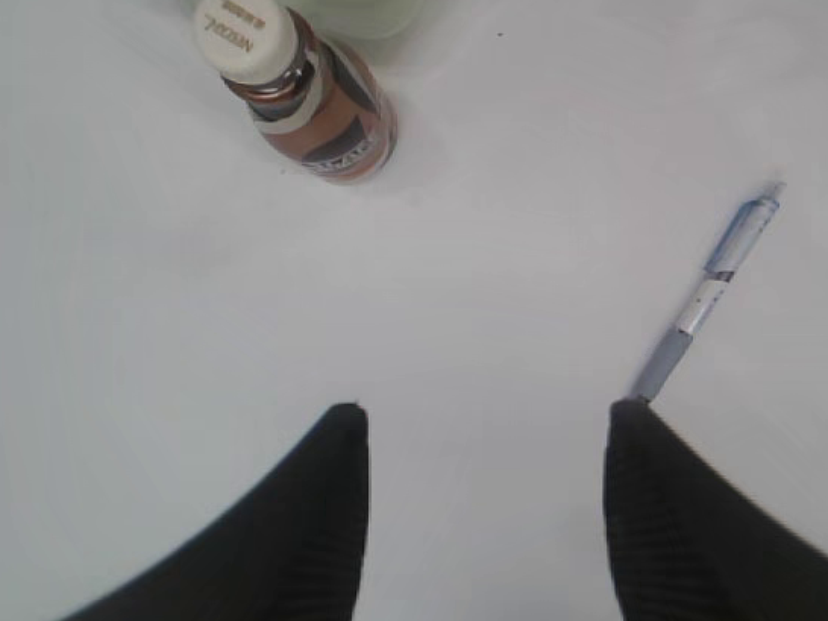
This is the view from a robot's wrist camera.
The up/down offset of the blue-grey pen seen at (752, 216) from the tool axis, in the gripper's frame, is 4.7 cm down.
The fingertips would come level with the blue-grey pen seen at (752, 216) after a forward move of 27.4 cm.
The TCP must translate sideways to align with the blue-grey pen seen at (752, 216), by 14.2 cm to the right.
